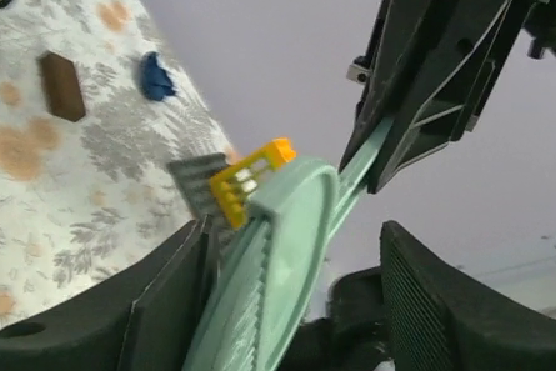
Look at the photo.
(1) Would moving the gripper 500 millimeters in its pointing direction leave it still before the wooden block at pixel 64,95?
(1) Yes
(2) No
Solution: (2) No
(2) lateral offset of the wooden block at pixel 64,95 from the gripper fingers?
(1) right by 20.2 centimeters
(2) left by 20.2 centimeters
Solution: (2) left by 20.2 centimeters
